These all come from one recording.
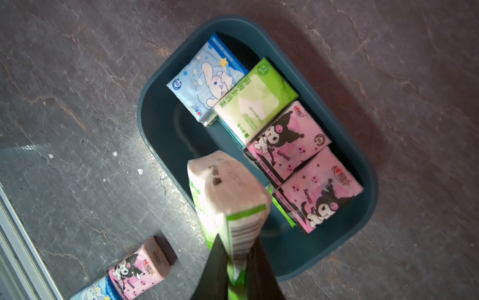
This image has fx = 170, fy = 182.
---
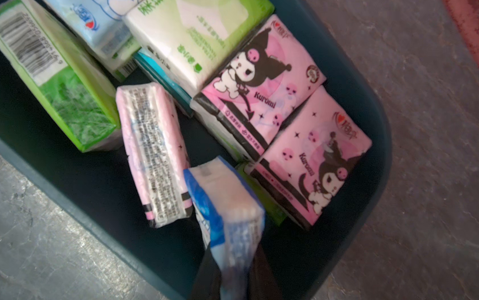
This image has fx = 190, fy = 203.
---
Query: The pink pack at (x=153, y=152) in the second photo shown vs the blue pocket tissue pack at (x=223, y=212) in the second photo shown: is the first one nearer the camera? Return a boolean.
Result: False
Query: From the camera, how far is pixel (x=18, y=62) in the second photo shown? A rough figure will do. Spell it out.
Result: Nine centimetres.
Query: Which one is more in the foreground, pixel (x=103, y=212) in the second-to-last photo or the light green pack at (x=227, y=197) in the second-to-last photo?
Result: The light green pack at (x=227, y=197) in the second-to-last photo.
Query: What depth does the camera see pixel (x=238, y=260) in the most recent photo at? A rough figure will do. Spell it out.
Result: Seven centimetres.
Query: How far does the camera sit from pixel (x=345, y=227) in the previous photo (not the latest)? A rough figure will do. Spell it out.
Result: Seventeen centimetres.
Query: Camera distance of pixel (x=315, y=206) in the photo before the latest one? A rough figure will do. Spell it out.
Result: Seventeen centimetres.
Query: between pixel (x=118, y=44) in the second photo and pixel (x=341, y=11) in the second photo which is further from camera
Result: Pixel (x=341, y=11) in the second photo.
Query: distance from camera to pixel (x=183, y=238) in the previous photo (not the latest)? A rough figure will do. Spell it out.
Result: Twenty-five centimetres.
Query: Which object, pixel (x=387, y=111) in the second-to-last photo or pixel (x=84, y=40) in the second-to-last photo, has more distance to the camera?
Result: Pixel (x=84, y=40) in the second-to-last photo.
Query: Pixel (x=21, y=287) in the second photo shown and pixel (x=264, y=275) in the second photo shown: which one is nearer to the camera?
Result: Pixel (x=264, y=275) in the second photo shown.
